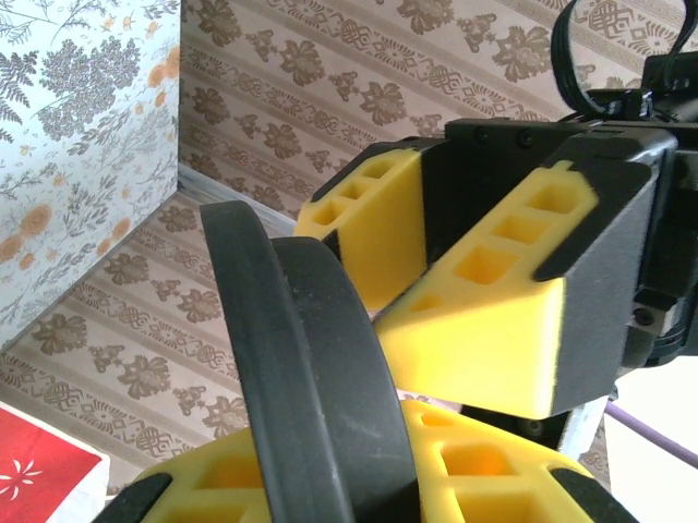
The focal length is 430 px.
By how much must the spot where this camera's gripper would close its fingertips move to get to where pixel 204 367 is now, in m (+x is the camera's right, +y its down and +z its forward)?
(-0.227, 0.127, 0.555)

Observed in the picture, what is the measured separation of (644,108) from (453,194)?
0.248ft

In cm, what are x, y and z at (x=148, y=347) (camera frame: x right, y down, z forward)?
(-30.8, 13.0, 64.1)

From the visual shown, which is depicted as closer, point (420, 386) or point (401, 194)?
point (420, 386)

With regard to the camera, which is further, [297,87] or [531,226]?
[297,87]

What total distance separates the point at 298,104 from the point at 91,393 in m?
0.518

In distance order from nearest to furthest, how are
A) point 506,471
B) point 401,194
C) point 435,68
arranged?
1. point 506,471
2. point 401,194
3. point 435,68

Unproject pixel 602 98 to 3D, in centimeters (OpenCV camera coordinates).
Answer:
(9.3, -6.1, 15.7)

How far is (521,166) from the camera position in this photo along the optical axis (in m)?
0.136

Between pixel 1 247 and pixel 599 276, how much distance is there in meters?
0.572

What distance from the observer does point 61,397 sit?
0.561 m

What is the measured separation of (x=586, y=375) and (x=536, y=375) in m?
0.020

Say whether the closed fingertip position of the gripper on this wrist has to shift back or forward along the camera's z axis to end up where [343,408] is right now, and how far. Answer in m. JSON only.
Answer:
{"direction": "back", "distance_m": 0.039}

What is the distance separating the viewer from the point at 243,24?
2.016 feet

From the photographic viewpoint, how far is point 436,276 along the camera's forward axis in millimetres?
92

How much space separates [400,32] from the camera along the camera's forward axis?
0.553 meters

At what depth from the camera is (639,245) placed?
9.3 centimetres

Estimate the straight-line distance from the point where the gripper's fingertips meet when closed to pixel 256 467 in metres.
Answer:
0.031

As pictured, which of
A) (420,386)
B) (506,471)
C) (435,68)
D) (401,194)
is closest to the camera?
(506,471)

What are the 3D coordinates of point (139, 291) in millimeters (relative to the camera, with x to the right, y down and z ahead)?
(-348, 50, 692)

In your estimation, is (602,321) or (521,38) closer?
(602,321)

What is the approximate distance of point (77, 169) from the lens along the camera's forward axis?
0.514m

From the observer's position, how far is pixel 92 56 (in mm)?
452

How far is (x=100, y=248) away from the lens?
2.103ft

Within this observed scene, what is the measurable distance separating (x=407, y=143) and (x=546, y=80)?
19.13 inches

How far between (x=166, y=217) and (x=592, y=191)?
81.9cm

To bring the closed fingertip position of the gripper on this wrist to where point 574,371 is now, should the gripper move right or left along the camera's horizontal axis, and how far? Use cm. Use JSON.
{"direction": "right", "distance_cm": 4.8}
